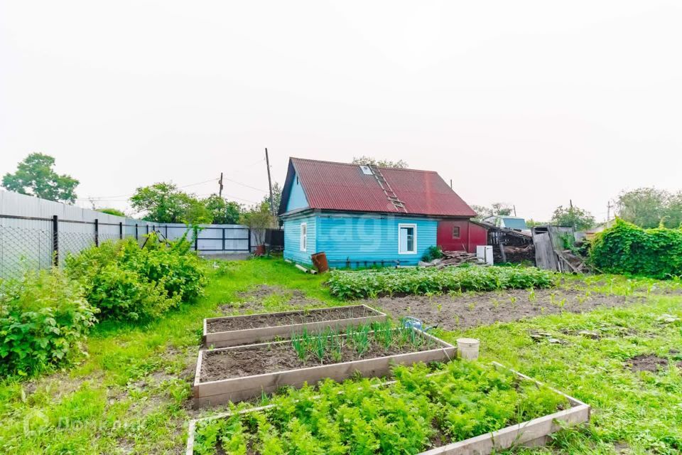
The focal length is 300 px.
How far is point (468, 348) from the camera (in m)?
3.627
